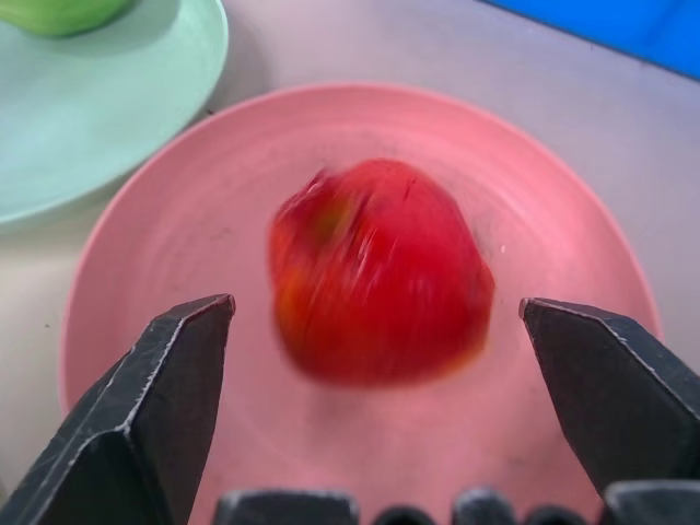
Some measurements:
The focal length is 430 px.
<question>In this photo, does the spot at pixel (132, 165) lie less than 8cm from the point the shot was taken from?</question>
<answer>No</answer>
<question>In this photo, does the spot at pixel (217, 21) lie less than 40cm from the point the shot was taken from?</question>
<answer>Yes</answer>
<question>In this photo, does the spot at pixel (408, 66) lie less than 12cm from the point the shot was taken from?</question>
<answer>No</answer>
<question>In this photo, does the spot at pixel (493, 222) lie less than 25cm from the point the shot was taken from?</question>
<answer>Yes</answer>
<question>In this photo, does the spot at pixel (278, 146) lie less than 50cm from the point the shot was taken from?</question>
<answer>Yes</answer>
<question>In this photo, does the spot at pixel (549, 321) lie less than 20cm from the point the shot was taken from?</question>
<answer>Yes</answer>
